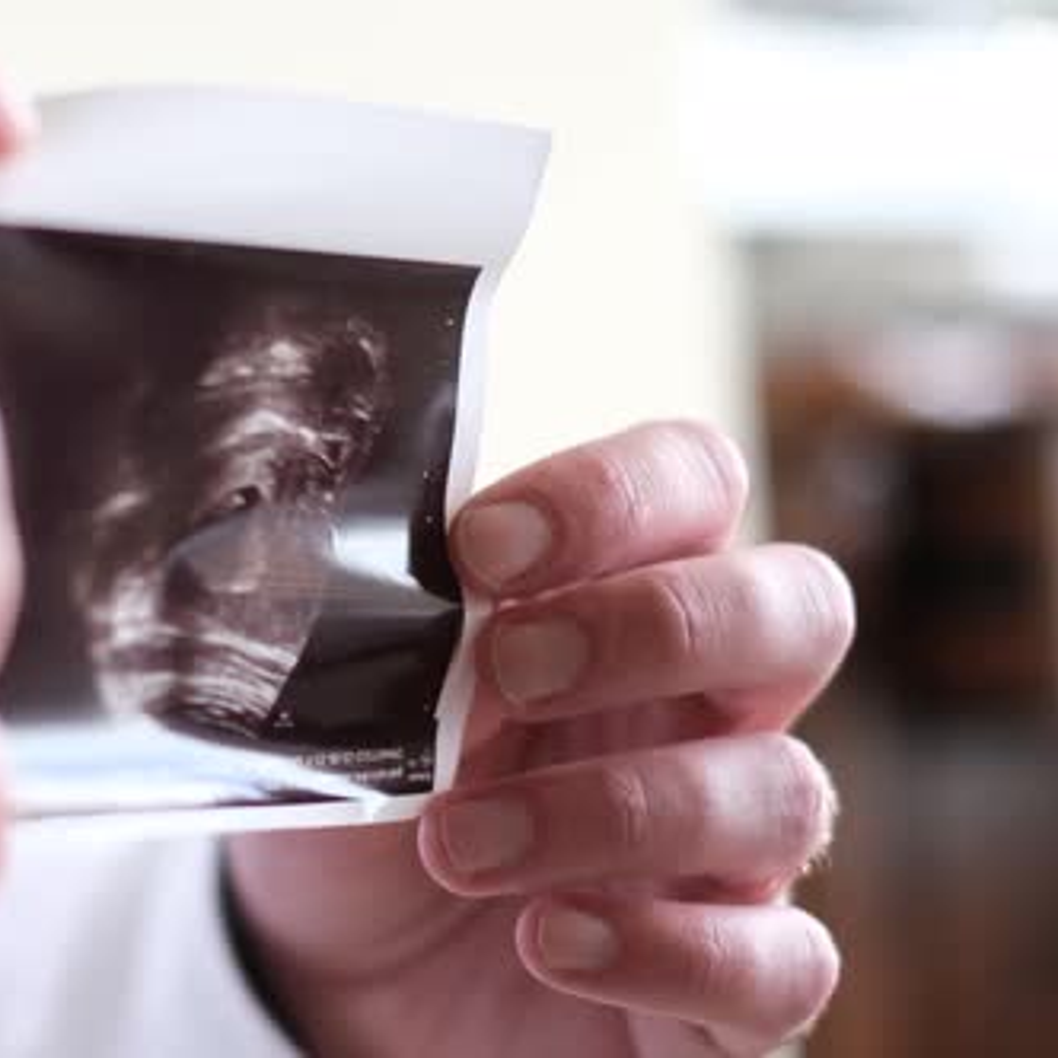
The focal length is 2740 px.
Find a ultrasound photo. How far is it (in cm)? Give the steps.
Location: (237, 444)
Edge pixels: (218, 826), (262, 94)
Apparent size = sqrt((262 - 218)**2 + (826 - 94)**2) = 733 px
Physical size ~ 9.5 cm
Depth = focal length * physical size / apparent size = 2740 * 9.5 / 733 = 35.5 cm
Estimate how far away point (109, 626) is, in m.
0.349
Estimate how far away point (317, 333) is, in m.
0.359
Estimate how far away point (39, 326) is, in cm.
33.6
